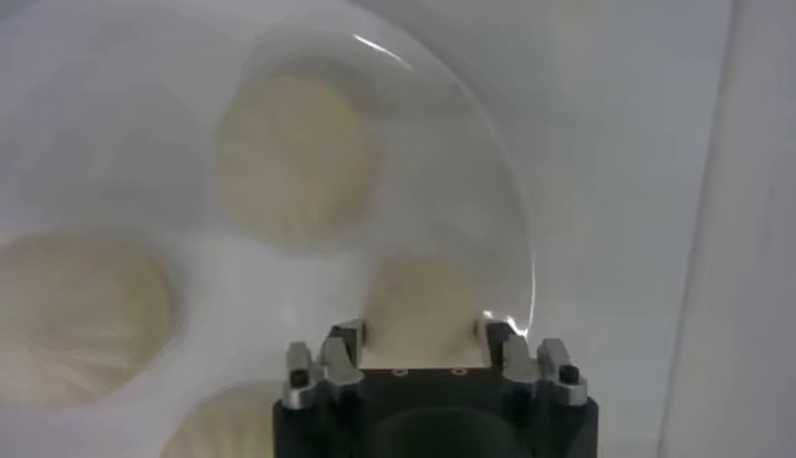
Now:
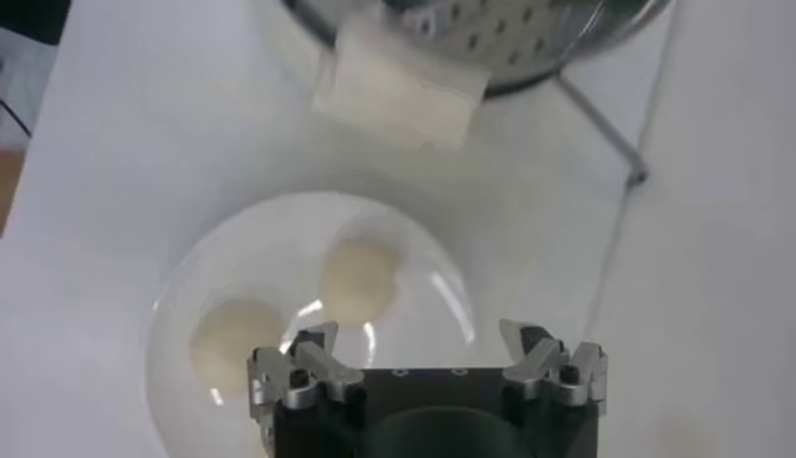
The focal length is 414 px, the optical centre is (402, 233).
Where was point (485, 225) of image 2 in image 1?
[508, 35]
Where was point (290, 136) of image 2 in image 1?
out of view
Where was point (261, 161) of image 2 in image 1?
out of view
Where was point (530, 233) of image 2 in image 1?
[586, 44]
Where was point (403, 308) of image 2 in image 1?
[383, 198]
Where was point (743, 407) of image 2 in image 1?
out of view
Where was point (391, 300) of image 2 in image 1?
[358, 187]
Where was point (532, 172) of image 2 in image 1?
out of view
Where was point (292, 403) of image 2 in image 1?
on the gripper
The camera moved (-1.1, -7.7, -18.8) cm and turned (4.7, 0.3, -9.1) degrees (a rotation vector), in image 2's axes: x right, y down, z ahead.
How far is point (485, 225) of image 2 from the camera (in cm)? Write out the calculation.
In image 1: (508, 35)
Lens distortion: small
With the camera's turn undone = (508, 35) rotated by (-4.7, -0.3, 9.1) degrees = (529, 93)
Parallax in y = 93 − 225 = -132 px
Pixels from centre = 93 − 233 = -140 px
Depth = (focal length × move down − pixels from centre × move ahead) ÷ parallax = (414 × (-7.7) − (-140) × (-18.8)) ÷ (-132) = (-3187.8 − 2632) ÷ (-132) = -5819.8 ÷ (-132) = 44.1 cm
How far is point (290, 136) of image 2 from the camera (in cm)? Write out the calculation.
In image 1: out of view, so can't triangulate
Depth by eye ≈ 38.1 cm
